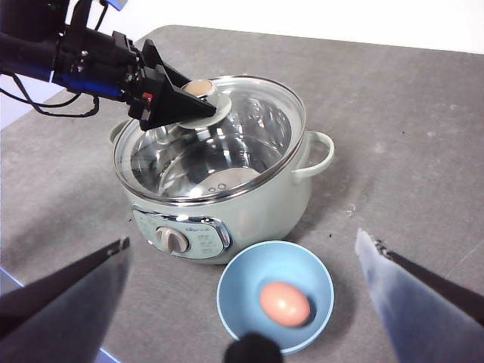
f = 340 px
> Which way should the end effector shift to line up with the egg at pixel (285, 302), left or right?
right
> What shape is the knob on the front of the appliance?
The knob is round.
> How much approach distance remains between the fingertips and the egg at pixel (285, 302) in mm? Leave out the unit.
173
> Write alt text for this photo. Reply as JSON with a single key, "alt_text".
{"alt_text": "A black robot gripper at the handle of a clear lid on a white electric pot, with an egg in a blue dish in front of it on a grey table."}
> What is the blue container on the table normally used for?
It is normally used for holding or serving food.
